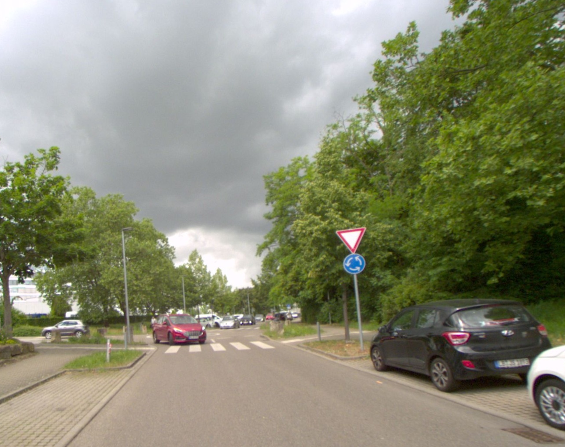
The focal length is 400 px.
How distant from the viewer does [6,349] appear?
1165 centimetres

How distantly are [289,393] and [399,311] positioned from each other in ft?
40.2

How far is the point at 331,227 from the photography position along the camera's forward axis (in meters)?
14.5

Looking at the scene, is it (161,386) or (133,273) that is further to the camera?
(133,273)

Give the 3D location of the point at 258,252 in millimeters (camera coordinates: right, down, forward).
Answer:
(-2776, 3047, 43269)

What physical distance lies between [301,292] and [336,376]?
74.2 ft

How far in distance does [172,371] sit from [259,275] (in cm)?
3818

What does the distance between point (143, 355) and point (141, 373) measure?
378 cm

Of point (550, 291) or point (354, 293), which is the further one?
point (354, 293)

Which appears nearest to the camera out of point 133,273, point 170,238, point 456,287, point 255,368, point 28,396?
point 28,396

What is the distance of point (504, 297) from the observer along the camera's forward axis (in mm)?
16964

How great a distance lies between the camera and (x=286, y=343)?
17.9 meters

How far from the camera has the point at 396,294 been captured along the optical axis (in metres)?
19.5

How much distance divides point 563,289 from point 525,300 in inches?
48.0

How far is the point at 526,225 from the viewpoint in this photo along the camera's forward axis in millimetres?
14280

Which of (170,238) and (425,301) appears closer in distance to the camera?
(425,301)

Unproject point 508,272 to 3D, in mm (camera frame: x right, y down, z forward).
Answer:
(7677, 1894, 16075)

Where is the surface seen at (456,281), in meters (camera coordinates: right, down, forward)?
(6.25, 2.28, 16.57)

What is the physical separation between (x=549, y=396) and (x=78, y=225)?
16.4 meters

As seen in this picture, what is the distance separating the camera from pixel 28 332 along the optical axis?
3317 cm

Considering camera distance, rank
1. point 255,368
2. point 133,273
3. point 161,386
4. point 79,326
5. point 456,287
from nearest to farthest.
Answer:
point 161,386, point 255,368, point 456,287, point 79,326, point 133,273

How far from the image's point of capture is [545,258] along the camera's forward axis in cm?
1774

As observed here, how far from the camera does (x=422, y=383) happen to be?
8287 millimetres
